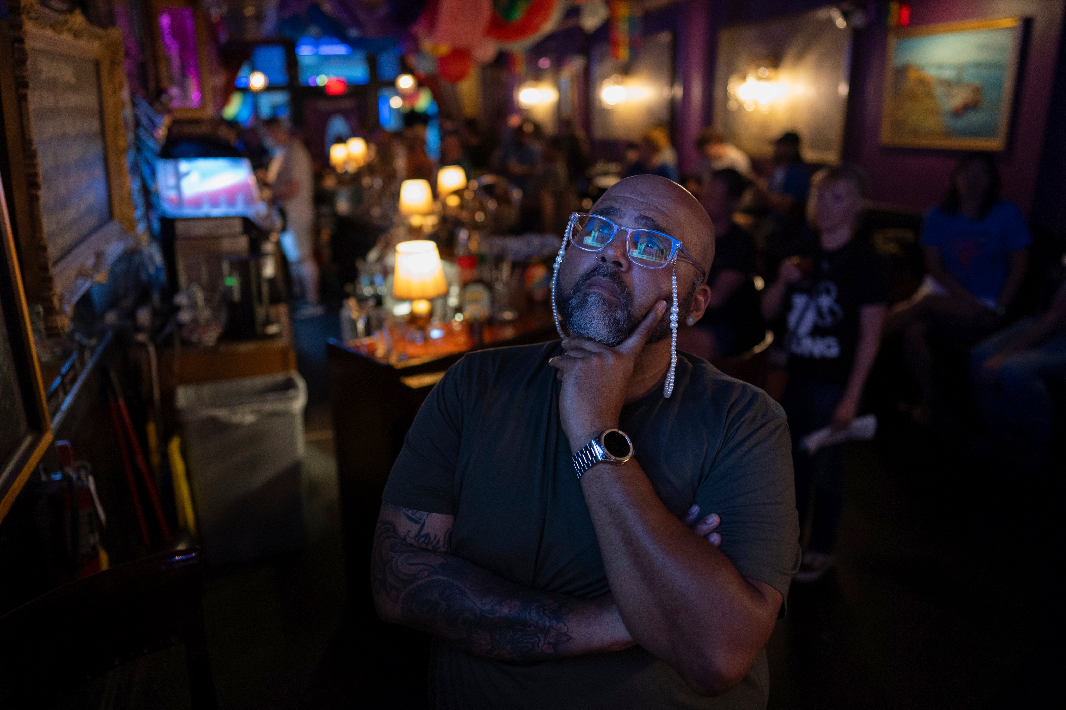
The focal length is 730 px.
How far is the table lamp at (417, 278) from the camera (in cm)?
276.6
